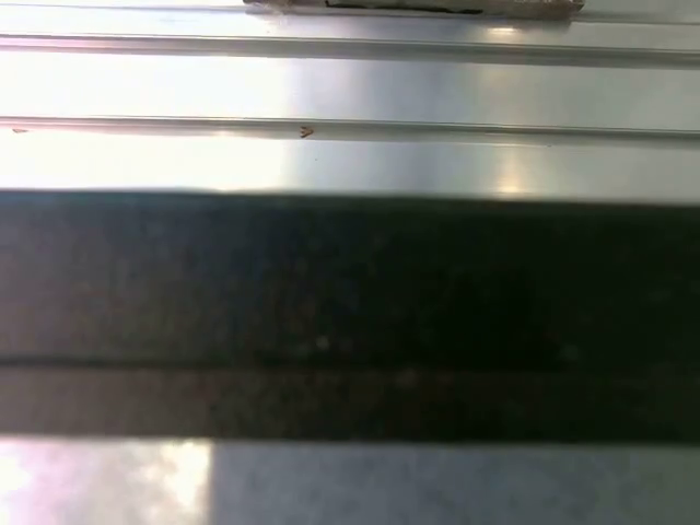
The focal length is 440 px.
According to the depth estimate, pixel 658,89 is 20.4 cm from the camera.
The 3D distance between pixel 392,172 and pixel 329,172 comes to 2.9 cm.
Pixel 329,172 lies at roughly 20.2 cm from the camera.
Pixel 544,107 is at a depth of 20.4 cm.
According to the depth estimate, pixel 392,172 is 20.3 cm from the camera.
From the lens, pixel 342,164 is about 20.3 cm away.
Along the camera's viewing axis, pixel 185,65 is 20.3 cm out.
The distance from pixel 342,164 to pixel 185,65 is 8.8 cm.
